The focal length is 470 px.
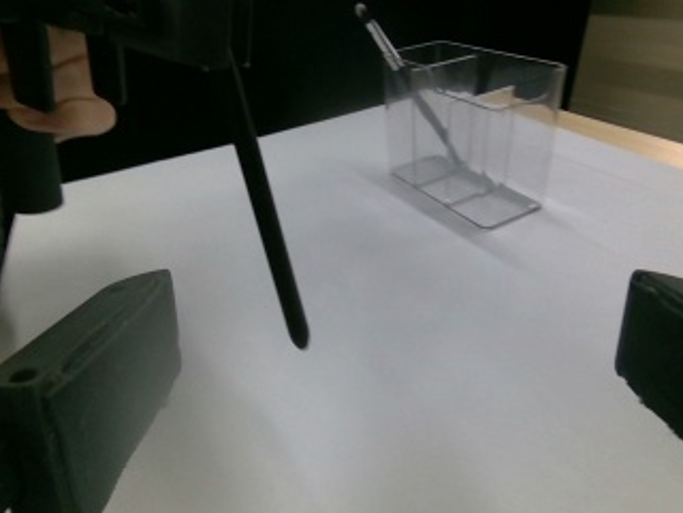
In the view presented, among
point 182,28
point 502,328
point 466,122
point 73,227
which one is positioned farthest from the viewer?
point 73,227

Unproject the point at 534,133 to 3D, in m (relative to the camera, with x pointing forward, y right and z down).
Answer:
(0.296, 0.125, -0.080)

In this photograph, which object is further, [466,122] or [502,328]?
[466,122]

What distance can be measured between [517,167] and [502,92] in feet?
0.183

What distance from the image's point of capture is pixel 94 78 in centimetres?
17.7

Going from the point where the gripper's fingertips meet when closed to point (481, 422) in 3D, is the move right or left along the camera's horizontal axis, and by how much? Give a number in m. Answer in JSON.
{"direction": "right", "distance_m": 0.048}

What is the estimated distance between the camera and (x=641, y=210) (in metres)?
0.319

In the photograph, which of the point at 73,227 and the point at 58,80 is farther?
the point at 73,227

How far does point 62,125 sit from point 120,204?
0.814ft

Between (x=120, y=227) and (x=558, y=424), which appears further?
(x=120, y=227)

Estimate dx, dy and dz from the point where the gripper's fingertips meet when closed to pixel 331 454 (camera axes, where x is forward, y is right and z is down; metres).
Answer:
(0.083, -0.016, 0.077)

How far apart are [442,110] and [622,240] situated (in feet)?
0.475

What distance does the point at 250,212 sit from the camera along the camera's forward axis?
38.1 centimetres

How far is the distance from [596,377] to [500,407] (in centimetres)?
4.9

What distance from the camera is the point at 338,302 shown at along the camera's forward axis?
0.905 ft

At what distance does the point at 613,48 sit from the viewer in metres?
1.401

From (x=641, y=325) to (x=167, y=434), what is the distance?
7.84 inches

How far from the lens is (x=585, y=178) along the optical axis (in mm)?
365

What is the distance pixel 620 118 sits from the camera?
146.2 cm

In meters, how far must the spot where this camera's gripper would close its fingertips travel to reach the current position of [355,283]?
0.178

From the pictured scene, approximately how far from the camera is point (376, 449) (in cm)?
19.4

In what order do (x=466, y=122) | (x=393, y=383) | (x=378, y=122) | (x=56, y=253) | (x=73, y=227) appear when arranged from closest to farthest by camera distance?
1. (x=393, y=383)
2. (x=466, y=122)
3. (x=56, y=253)
4. (x=73, y=227)
5. (x=378, y=122)

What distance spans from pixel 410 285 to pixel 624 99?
4.995 feet

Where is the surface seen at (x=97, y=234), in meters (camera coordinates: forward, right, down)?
(0.381, -0.198, -0.018)

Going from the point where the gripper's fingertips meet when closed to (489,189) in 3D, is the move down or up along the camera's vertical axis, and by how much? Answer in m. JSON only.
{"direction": "up", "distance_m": 0.051}

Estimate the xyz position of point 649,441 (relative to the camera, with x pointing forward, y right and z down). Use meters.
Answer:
(0.182, 0.124, 0.075)

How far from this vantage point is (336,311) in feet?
0.886
